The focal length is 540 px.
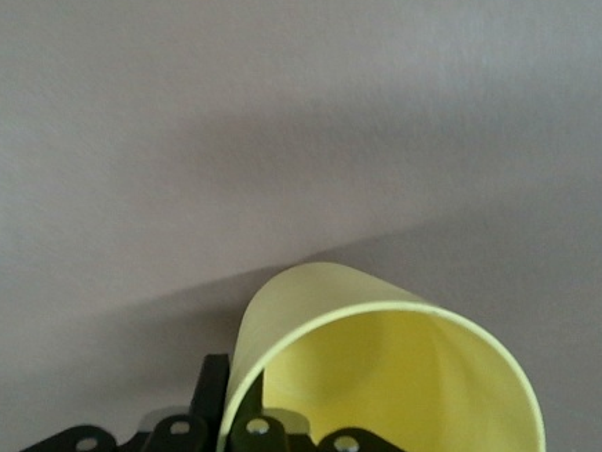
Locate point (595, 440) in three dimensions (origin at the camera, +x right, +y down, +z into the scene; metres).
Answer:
(0.125, 0.091, 0.239)

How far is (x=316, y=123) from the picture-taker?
20.0 cm

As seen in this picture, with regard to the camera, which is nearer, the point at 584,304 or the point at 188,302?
the point at 188,302

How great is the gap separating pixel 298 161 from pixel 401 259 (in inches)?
2.20

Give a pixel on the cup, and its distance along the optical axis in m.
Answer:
(399,382), 0.204 m

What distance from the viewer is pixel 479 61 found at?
209 millimetres

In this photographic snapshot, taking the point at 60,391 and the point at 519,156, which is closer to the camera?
the point at 60,391

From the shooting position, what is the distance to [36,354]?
191 mm

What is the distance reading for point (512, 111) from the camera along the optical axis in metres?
0.214

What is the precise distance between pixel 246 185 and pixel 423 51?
0.277 feet

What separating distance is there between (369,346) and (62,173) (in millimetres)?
133

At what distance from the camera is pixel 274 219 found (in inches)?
7.93

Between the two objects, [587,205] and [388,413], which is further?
[587,205]

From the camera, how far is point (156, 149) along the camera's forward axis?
190mm

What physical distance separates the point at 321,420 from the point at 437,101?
132mm

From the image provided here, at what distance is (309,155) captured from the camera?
0.201 m

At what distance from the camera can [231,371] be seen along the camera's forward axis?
0.157 metres

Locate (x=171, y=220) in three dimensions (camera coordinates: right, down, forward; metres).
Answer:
(-0.048, -0.002, 0.194)
